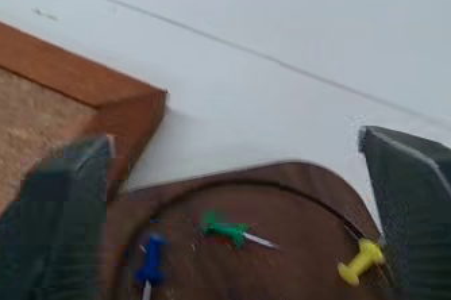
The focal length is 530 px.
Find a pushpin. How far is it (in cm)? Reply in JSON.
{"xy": [369, 256], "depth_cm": 14.7}
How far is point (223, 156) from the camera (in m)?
0.18
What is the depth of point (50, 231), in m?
0.07
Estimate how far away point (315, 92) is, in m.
0.21
